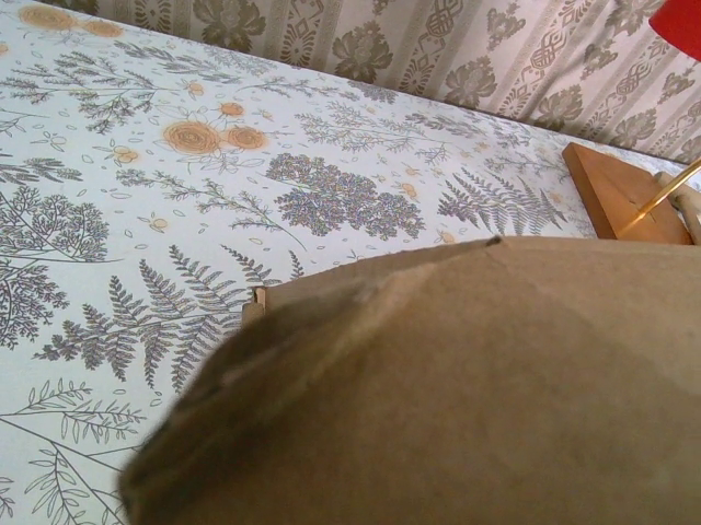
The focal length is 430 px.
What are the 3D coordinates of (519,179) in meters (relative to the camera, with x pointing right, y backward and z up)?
(0.175, -0.450, 0.088)

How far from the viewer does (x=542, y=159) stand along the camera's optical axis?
0.503m

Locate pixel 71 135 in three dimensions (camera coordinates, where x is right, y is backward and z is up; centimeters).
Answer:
(-19.0, -28.4, 8.6)

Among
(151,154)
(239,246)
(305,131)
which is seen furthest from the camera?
(305,131)

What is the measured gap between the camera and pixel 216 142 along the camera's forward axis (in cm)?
32.7

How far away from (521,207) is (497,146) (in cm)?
10.5

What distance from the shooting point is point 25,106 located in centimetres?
28.8

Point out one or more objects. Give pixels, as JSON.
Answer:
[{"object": "cardboard", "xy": [460, 383]}]

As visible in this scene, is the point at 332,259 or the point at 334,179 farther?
the point at 334,179

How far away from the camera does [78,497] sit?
16.6cm

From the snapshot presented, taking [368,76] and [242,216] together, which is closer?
[242,216]

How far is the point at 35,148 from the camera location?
0.268 meters

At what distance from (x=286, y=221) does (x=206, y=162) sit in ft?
0.249

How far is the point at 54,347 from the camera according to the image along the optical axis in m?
0.197

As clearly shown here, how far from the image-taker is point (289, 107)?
39.4 centimetres

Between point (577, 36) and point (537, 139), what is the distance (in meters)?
0.119

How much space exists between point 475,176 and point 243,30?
0.278m

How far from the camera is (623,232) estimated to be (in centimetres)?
41.3
